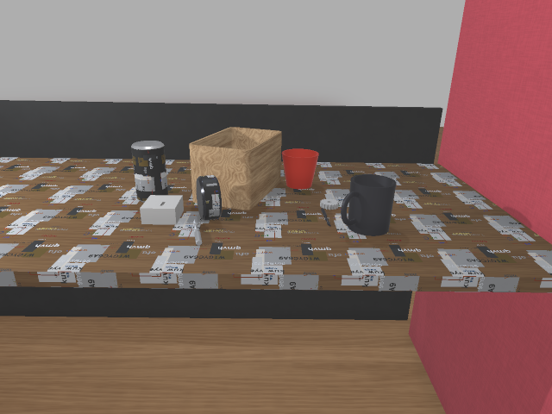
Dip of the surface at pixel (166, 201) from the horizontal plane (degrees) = 3
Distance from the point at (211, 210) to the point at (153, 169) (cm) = 18
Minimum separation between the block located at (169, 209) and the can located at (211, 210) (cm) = 3
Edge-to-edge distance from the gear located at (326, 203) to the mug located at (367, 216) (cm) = 6
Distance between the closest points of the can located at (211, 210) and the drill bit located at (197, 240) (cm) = 1
